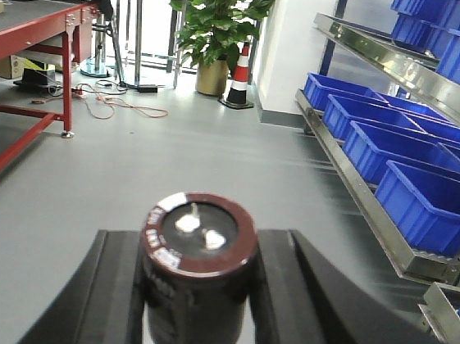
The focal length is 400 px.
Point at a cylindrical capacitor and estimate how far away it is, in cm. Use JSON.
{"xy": [200, 239], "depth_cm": 10.1}
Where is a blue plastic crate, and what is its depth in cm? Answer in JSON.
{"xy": [370, 146], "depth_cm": 172.0}
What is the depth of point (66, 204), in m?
1.889
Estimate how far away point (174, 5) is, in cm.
329.2
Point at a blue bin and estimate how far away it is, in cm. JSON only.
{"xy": [409, 192], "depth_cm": 141.6}
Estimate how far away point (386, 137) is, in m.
1.942
